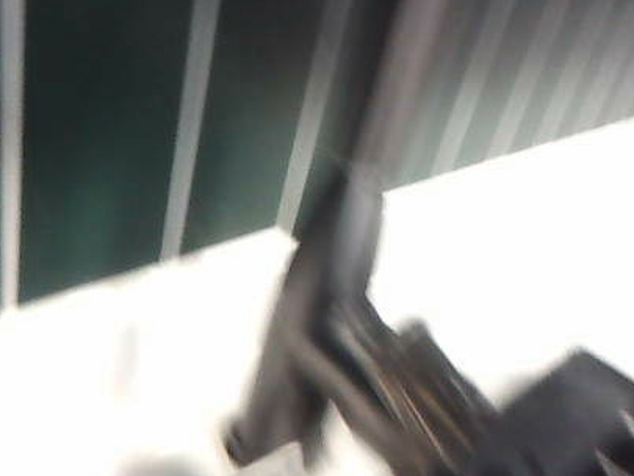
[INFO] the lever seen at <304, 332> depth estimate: 27 cm
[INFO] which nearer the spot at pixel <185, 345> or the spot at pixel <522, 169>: the spot at pixel <185, 345>
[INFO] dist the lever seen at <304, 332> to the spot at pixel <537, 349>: 24 cm
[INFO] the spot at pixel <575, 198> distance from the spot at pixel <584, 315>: 20 cm
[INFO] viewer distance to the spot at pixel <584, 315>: 51 cm
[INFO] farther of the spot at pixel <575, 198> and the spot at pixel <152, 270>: the spot at pixel <575, 198>
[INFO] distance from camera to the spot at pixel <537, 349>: 45 cm
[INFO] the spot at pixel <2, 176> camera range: 23 cm
